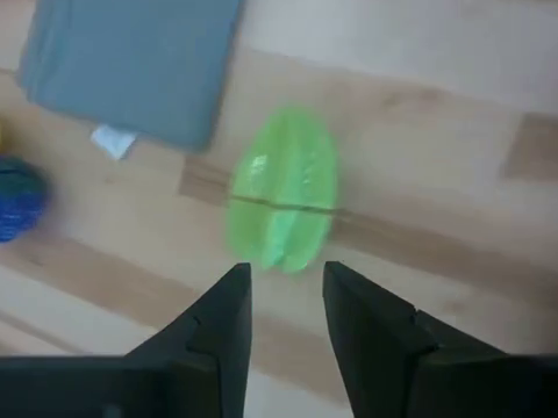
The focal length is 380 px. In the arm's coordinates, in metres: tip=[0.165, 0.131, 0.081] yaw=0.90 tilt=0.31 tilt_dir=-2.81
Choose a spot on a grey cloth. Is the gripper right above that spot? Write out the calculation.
Grey cloth: pixel (126, 57)
Where the gripper would land: (314, 224)
Offset right in the image ≈ -0.106 m
Offset up in the image ≈ 0.081 m
Image right, in the arm's axes = (cos(yaw), sin(yaw)) = (cos(0.90), sin(0.90)) = (0.622, 0.783)
Image up, in the arm's axes = (-sin(yaw), cos(yaw)) = (-0.783, 0.622)
Move = offset right × image right + offset up × image up = -0.106 × (0.622, 0.783) + 0.081 × (-0.783, 0.622) = (-0.129, -0.033) m
Target = tip + move = (0.165, 0.131) + (-0.129, -0.033) = (0.036, 0.098) m
Distance to move = √((-0.129)² + (-0.033)²) = 0.133 m
Lined up (within 0.02 m)? 0.133 ≥ 0.02, so no
